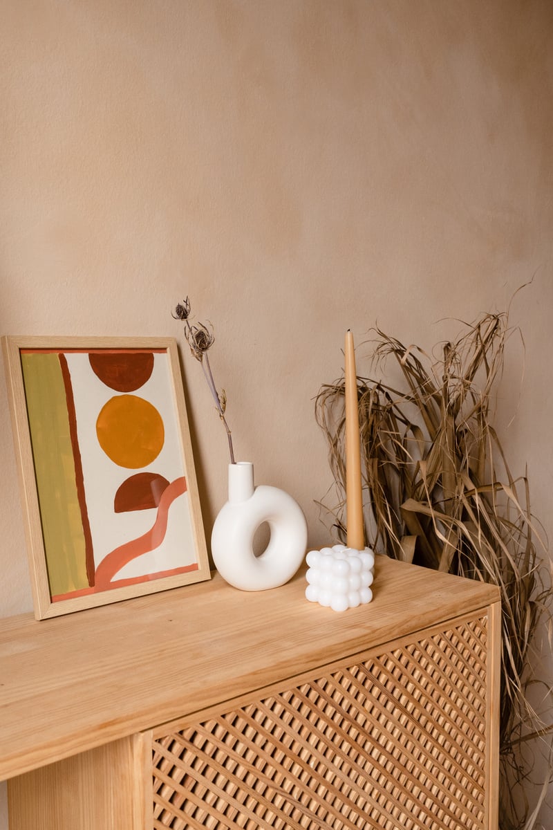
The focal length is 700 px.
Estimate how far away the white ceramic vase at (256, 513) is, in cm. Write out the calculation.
Edges: (250, 462), (250, 592)
Actual size ≈ 22.1 cm
Size in pixels = 592 - 462 = 130 px
Depth = focal length × actual size / size in pixels = 700 × 22.1 / 130 = 119.0 cm
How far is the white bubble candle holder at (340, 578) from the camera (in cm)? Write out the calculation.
Edges: (305, 578), (373, 578)
Actual size ≈ 11.1 cm
Size in pixels = 373 - 305 = 68 px
Depth = focal length × actual size / size in pixels = 700 × 11.1 / 68 = 114.3 cm
